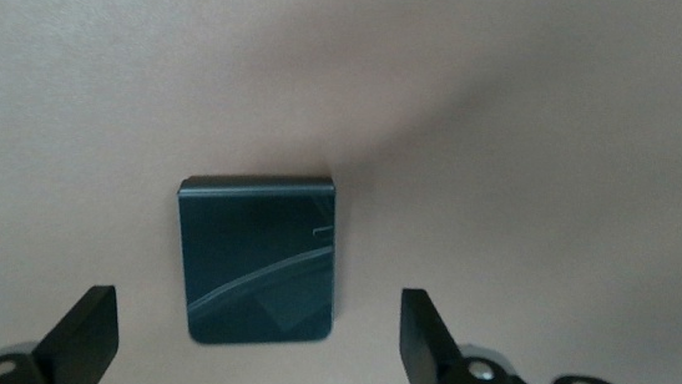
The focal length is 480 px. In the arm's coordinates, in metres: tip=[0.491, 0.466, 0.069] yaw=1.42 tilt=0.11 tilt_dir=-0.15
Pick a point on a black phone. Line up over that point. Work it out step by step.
Black phone: at (257, 258)
Where the gripper would land: (269, 230)
Gap right in the picture ≈ -0.006 m
Gap up in the picture ≈ -0.014 m
Picture right, in the arm's axes = (cos(yaw), sin(yaw)) = (cos(1.42), sin(1.42)) = (0.150, 0.989)
Picture up, in the arm's axes = (-sin(yaw), cos(yaw)) = (-0.989, 0.150)
Move = gap right × picture right + gap up × picture up = -0.006 × (0.150, 0.989) + (-0.014) × (-0.989, 0.150) = (0.013, -0.008) m
Target = tip + move = (0.491, 0.466) + (0.013, -0.008) = (0.504, 0.458) m
Distance to move = √(0.013² + (-0.008)²) = 0.015 m
Lined up already (within 0.02 m)? 0.015 < 0.02, so yes
